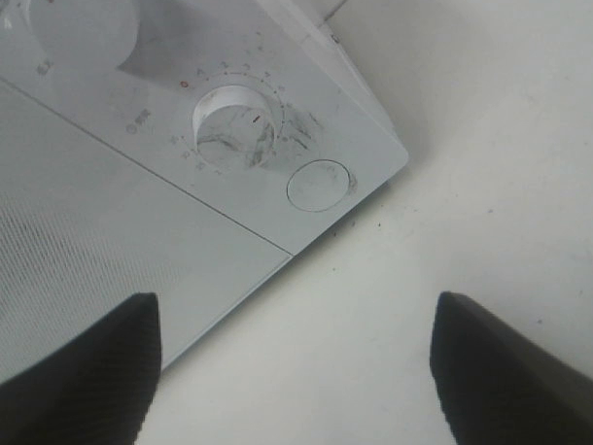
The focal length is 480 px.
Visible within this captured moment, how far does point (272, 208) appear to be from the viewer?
26.7 cm

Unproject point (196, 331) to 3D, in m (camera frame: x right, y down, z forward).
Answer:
(-0.066, 0.072, 0.327)

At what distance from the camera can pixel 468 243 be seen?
0.237 metres

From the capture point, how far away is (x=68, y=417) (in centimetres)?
7.6

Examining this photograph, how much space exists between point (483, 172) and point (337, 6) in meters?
0.277

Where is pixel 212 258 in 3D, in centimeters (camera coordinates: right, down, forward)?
(-4.9, 2.1, 28.4)

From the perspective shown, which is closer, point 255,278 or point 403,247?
point 403,247

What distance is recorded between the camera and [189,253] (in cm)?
27.7

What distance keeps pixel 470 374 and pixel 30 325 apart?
271mm

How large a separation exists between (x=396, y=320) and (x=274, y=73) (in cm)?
13.4

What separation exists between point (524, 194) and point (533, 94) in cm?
6.1

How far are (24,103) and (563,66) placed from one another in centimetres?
25.6

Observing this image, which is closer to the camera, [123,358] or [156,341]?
[123,358]

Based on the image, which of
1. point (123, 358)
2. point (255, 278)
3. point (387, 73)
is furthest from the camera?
point (387, 73)

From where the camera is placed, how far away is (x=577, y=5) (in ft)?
0.856

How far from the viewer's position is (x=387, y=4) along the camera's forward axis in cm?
39.7

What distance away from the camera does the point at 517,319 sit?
204mm

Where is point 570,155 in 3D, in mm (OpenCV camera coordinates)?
(124, -30, 222)

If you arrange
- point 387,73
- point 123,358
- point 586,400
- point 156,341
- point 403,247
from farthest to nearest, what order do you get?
point 387,73
point 403,247
point 156,341
point 123,358
point 586,400

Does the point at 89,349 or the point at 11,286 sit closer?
the point at 89,349

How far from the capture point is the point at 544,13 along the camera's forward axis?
275mm

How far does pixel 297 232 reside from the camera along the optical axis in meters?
0.283

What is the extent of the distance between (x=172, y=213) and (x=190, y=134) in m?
0.049
